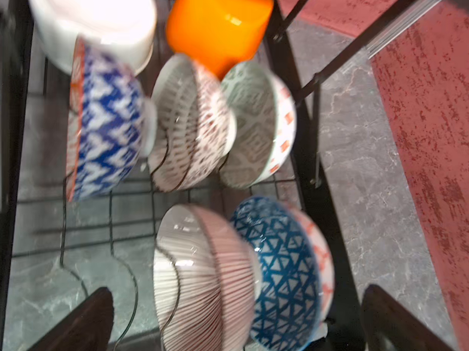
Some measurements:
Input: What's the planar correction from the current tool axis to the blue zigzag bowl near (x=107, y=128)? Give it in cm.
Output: 7.6 to the left, 3.1 up
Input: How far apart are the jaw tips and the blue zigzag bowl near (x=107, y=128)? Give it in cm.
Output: 12.0
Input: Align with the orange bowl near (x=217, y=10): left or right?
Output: left
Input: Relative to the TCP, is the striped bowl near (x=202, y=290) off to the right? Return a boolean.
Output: false
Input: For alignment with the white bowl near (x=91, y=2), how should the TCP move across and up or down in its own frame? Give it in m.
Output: 0.119 to the left, 0.099 up
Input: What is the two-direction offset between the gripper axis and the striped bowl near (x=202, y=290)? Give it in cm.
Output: 2.6 to the left, 11.4 down
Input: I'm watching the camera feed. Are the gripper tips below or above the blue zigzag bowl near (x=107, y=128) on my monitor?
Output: below
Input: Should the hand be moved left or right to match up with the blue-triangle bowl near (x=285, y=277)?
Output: right
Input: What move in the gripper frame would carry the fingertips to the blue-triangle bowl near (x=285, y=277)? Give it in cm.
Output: 4.3 to the right, 8.9 down, 8.2 forward
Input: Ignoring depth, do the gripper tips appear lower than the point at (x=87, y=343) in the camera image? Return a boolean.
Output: false
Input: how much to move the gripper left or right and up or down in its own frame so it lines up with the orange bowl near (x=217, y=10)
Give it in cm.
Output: 1.3 to the left, 9.4 up
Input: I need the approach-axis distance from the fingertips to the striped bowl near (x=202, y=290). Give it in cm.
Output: 9.2
